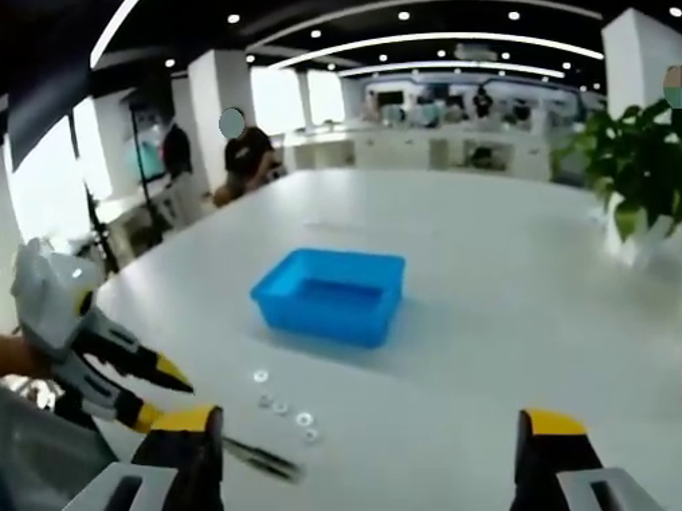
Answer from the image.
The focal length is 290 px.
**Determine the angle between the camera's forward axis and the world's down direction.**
62°

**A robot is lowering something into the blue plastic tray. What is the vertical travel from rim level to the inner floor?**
2.0 inches

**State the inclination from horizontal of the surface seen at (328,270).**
81°

